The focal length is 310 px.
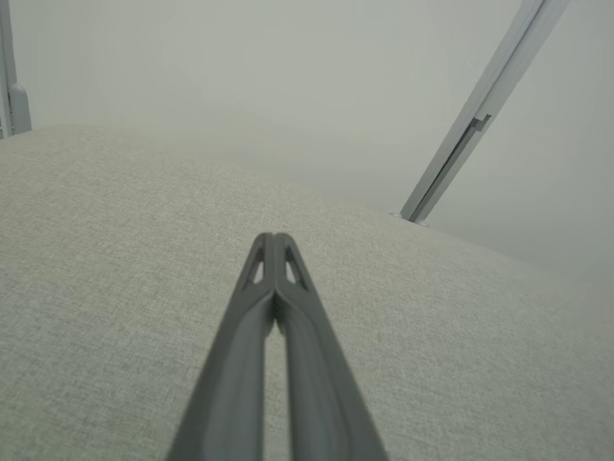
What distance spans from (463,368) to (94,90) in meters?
0.869

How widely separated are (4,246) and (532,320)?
1.543 ft

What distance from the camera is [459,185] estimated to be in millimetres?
729

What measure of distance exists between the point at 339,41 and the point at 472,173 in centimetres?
40.2

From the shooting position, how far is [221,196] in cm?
34.5

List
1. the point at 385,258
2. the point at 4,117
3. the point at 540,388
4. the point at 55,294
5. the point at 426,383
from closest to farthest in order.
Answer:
the point at 55,294 → the point at 426,383 → the point at 540,388 → the point at 385,258 → the point at 4,117

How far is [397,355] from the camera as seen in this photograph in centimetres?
23.9

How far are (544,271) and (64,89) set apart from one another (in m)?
1.015

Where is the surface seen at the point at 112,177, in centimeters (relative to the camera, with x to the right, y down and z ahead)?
(-20.5, -5.5, 31.2)

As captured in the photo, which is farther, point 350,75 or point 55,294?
point 350,75

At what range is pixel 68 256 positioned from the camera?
21.4 cm

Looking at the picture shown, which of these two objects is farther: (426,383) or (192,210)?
(192,210)

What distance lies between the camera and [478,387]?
240mm

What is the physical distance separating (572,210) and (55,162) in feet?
3.158

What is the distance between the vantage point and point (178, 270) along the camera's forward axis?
0.778ft

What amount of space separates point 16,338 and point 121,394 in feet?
0.229

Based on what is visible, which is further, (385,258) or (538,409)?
(385,258)

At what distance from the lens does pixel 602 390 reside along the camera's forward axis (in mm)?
281

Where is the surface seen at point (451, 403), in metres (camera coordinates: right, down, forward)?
(0.099, 0.119, 0.222)

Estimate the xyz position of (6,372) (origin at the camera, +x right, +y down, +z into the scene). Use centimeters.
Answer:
(-15.7, 7.5, 14.8)

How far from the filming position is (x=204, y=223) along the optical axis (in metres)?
0.293

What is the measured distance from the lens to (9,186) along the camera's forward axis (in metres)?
0.253

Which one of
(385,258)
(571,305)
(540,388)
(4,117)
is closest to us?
(540,388)
